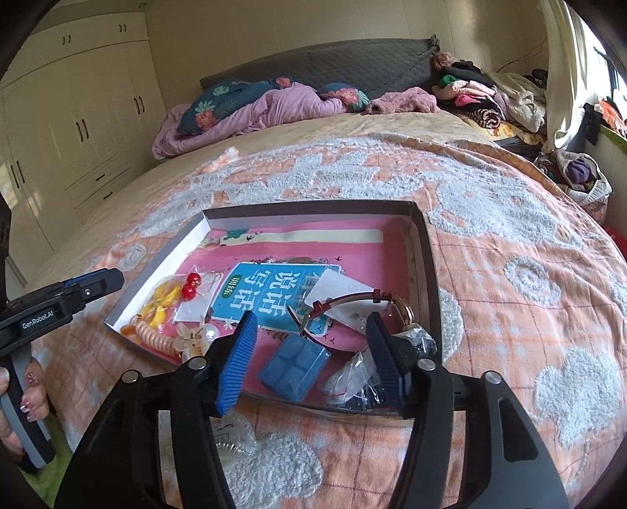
Question: depth of the shallow cardboard box at (309,206)
Answer in centimeters. No need to be exact. Answer in a sentence.
Answer: It's about 30 centimetres away.

Question: Which is closer to where the photo was taken from, the teal booklet at (270,293) or the small blue case at (295,365)? Answer in a sentence.
Answer: The small blue case is nearer the lens.

Question: Given 13 centimetres, is the watch at (352,302) nearer the camera than that? Return a boolean.
Answer: false

